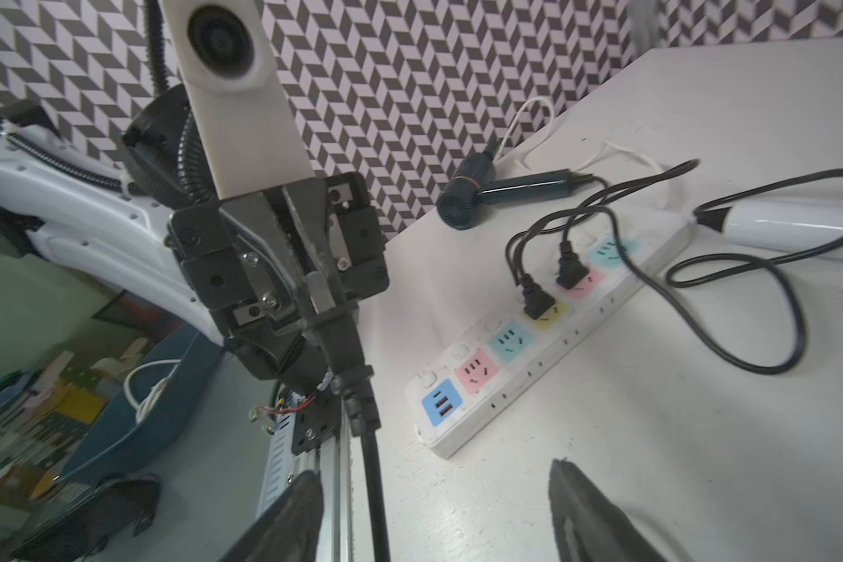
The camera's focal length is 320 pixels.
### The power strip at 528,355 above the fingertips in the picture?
Yes.

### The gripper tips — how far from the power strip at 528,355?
Distance is 20.7 cm.

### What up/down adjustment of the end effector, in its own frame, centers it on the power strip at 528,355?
You'd move 7.9 cm down.

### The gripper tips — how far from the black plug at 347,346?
Distance is 4.6 cm.

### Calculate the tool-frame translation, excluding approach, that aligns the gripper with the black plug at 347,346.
It's 2.7 cm left and 2.8 cm up in the gripper's frame.

